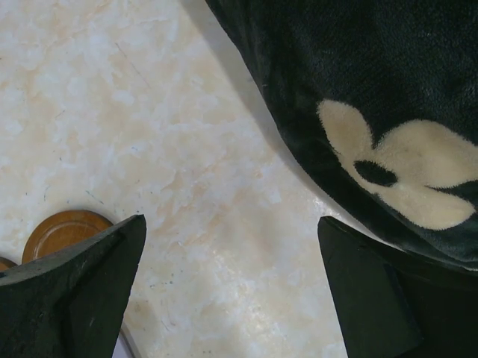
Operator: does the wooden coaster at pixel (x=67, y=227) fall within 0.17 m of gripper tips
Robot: No.
